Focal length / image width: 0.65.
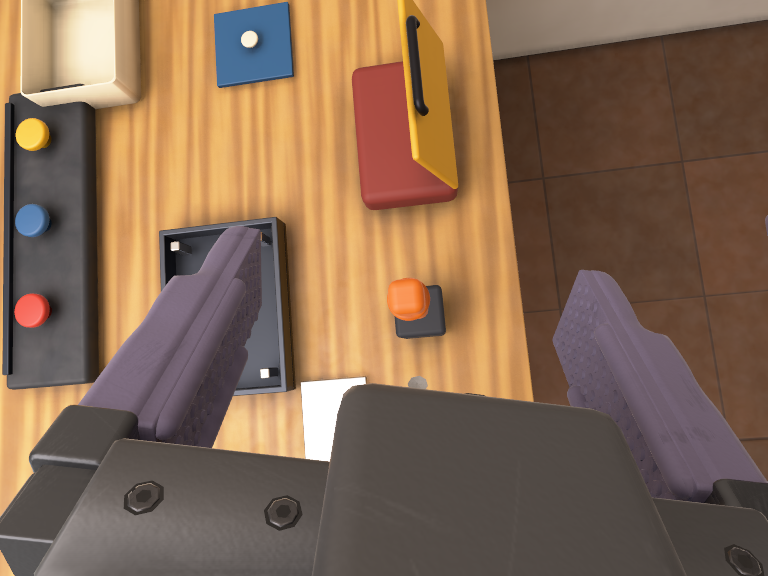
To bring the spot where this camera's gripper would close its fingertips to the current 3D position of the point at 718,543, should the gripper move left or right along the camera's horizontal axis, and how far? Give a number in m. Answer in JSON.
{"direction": "right", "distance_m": 0.036}

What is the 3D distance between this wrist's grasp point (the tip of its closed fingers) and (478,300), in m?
0.49

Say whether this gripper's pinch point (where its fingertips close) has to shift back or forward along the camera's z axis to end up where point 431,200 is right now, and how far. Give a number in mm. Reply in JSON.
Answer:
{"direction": "forward", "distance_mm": 474}

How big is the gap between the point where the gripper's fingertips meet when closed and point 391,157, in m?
0.49

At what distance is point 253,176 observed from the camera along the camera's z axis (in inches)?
27.30

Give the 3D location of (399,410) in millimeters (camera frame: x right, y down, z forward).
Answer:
(2, 13, 53)

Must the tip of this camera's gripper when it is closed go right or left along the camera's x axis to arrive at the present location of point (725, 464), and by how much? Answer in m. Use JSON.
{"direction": "right", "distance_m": 0.053}

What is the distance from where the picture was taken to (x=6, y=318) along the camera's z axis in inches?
26.53

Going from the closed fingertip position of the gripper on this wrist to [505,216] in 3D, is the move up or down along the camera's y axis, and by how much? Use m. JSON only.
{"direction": "up", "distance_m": 0.091}

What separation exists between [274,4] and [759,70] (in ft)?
4.34

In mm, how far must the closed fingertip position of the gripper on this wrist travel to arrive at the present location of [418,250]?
499

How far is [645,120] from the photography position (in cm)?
136.6

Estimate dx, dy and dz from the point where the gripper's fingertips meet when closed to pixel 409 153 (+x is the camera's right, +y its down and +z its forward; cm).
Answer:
(2.2, -16.4, 45.9)

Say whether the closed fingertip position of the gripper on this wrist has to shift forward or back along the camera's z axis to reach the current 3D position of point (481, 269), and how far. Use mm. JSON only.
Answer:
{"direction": "forward", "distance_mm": 482}

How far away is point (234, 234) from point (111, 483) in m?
0.09

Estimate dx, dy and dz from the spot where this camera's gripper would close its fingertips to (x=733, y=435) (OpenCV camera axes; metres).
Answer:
(0.060, 0.029, -0.058)

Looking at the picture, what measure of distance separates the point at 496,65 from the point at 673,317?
0.83 metres

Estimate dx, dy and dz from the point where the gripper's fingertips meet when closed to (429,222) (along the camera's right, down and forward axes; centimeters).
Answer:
(4.9, -8.4, 49.7)

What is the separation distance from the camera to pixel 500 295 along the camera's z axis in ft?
2.08

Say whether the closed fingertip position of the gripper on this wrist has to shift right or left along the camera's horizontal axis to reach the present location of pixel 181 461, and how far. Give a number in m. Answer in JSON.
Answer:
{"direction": "left", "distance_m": 0.037}
